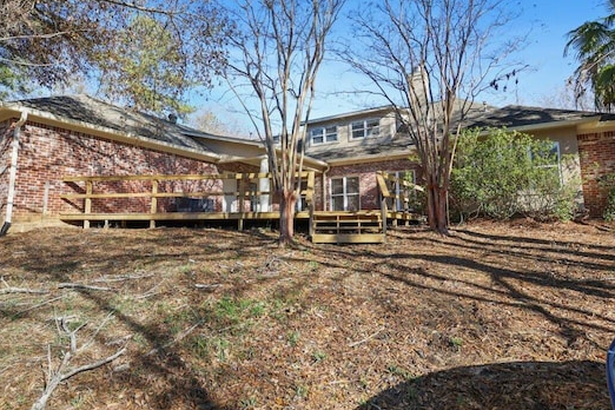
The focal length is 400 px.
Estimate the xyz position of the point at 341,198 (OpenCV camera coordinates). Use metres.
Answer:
(1.33, -0.27, 15.77)

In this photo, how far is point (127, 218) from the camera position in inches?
417

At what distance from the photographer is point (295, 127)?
737cm

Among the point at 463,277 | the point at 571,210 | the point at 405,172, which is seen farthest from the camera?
the point at 405,172

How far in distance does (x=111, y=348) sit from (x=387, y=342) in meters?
2.51

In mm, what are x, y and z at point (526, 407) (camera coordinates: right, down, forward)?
(1519, 1402, 2824)

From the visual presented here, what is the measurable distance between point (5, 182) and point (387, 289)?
963 centimetres

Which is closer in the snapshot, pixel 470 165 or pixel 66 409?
pixel 66 409

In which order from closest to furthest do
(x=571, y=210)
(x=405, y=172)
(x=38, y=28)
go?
(x=38, y=28)
(x=571, y=210)
(x=405, y=172)

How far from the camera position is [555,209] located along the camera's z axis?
1071 cm

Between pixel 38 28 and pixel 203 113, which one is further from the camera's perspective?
pixel 203 113

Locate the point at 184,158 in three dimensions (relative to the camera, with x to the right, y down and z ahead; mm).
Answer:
(-4373, -1661, 14085)

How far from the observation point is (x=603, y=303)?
4.40 m

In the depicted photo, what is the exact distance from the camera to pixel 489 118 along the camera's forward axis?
1413cm

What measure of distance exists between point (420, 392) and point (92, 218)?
1000 centimetres

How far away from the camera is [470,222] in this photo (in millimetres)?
11517

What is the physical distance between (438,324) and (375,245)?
3605 mm

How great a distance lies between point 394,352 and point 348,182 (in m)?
12.3

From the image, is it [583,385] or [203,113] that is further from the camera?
[203,113]

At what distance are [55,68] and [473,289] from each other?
1012 cm

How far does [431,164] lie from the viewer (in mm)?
8929

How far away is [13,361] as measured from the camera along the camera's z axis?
3420 mm

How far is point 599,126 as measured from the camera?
11.5m
